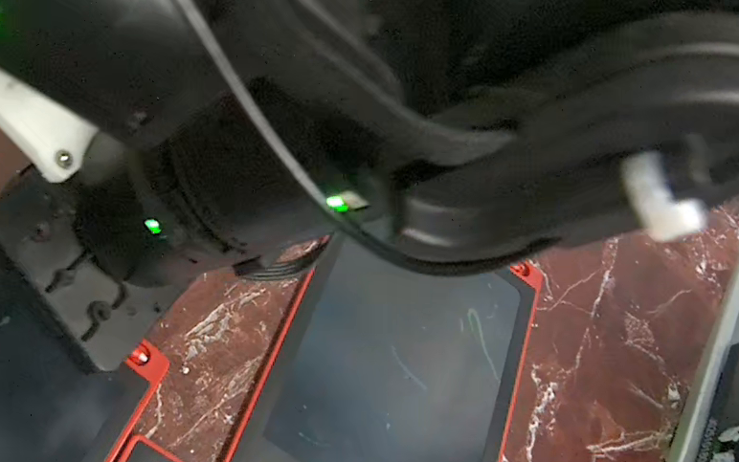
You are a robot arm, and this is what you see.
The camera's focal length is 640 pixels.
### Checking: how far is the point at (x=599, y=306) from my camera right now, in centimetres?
49.7

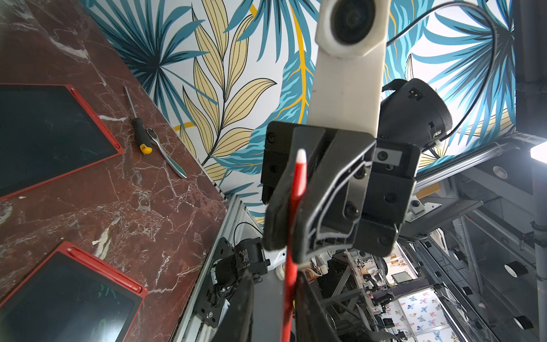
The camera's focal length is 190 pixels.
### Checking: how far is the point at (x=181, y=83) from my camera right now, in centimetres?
60.3

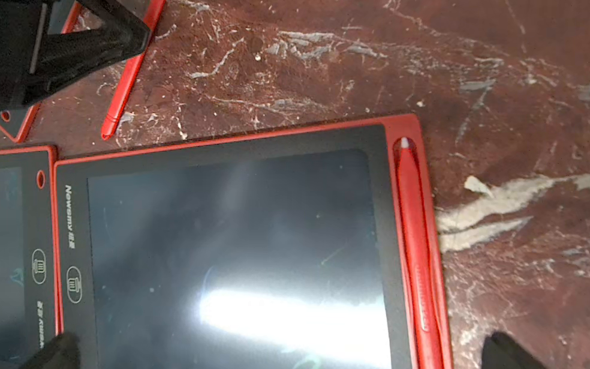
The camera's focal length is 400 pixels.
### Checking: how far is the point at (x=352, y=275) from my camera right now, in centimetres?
19.4

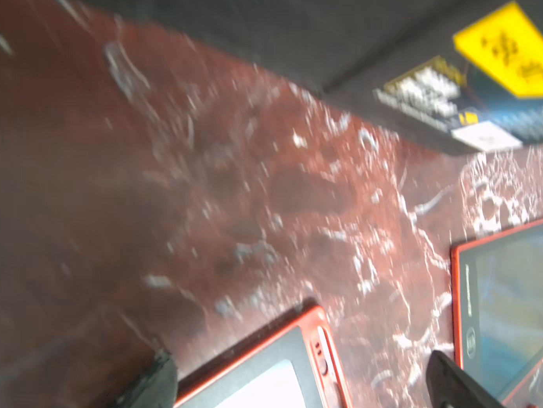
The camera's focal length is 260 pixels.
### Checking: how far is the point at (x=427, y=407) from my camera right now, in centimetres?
16.5

